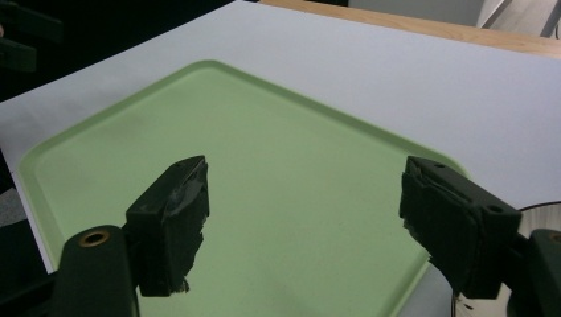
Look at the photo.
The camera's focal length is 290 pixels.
[request] What distance is pixel (343,233) from the camera at? Report lengths in m. Roughly is fine. Answer in JSON.
[reply] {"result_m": 0.21}
[request] How far from the camera would you say pixel (140,211) is? Report lengths in m. Roughly is fine. Answer in JSON.
[reply] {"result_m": 0.07}
[request] Pixel (335,278) is how far from pixel (140,211)? Report lengths in m. Roughly is fine. Answer in JSON.
[reply] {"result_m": 0.16}
[request] Of pixel (258,238) and pixel (170,135), which lies nearer to the camera? Answer in JSON.
[reply] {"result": "pixel (258,238)"}
[request] From the viewpoint of this shot, is pixel (259,25) under 0.2 m away? Answer in JSON.
[reply] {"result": false}
[request] Estimate depth: pixel (335,278). Report lengths in m. Roughly is fine. Answer in JSON.
[reply] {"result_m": 0.19}
[request] If I'm looking through this camera, how far away is pixel (357,289)? Report lengths in m. Roughly is fine. Answer in JSON.
[reply] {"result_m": 0.18}
